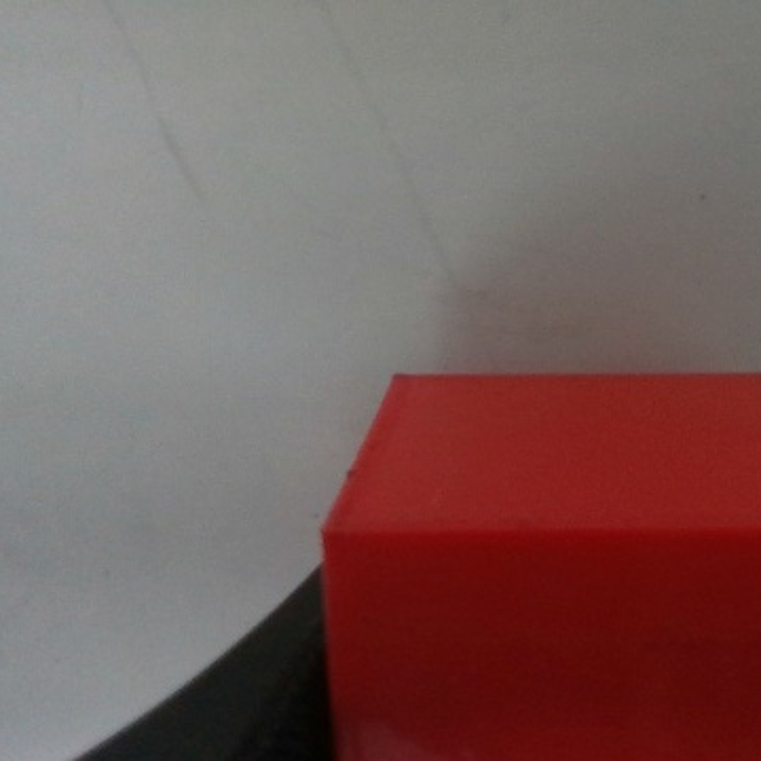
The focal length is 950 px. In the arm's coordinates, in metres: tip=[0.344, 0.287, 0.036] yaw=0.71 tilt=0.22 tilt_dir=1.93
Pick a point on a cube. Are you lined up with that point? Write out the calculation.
Cube: pixel (614, 561)
Where the gripper would land: (565, 593)
Error right in the image ≈ -0.002 m
Error up in the image ≈ 0.023 m
Image right, in the arm's axes = (cos(yaw), sin(yaw)) = (cos(0.71), sin(0.71)) = (0.758, 0.652)
Image up, in the arm's axes = (-sin(yaw), cos(yaw)) = (-0.652, 0.758)
Move = error right × image right + error up × image up = -0.002 × (0.758, 0.652) + 0.023 × (-0.652, 0.758) = (-0.017, 0.016) m
Target = tip + move = (0.344, 0.287) + (-0.017, 0.016) = (0.327, 0.303) m
Length of the move = √((-0.017)² + 0.016²) = 0.023 m
Lined up (within 0.02 m)? 0.023 ≥ 0.02, so no
